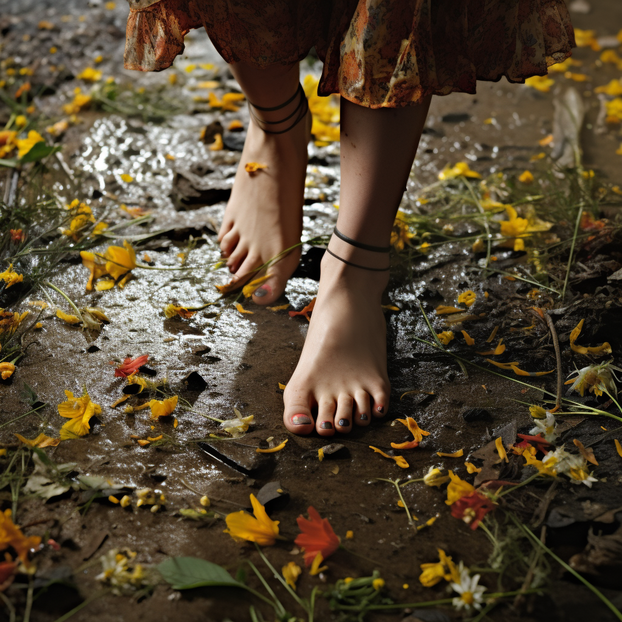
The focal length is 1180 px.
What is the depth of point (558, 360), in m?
0.97
